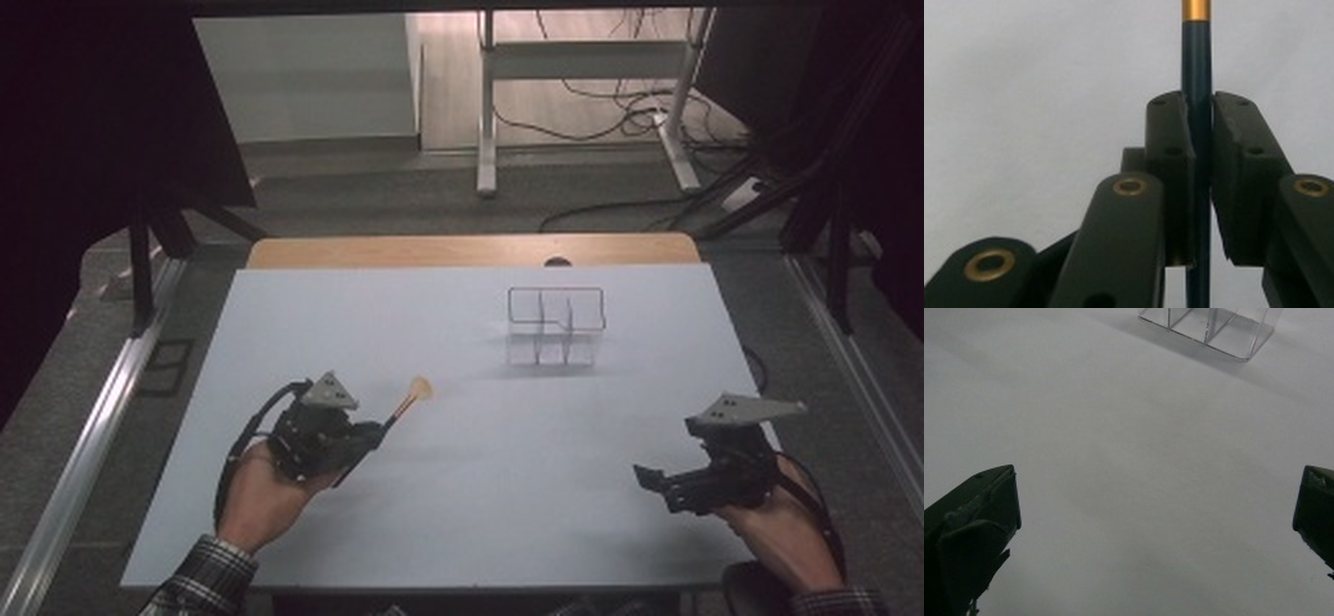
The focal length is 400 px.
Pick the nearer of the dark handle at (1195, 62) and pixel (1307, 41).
the dark handle at (1195, 62)
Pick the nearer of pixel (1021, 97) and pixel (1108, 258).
pixel (1108, 258)
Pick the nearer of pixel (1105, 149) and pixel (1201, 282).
pixel (1201, 282)
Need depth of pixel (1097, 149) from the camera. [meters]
0.195 metres
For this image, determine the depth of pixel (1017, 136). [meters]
0.199 metres
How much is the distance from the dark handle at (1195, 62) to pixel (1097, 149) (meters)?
0.101 metres
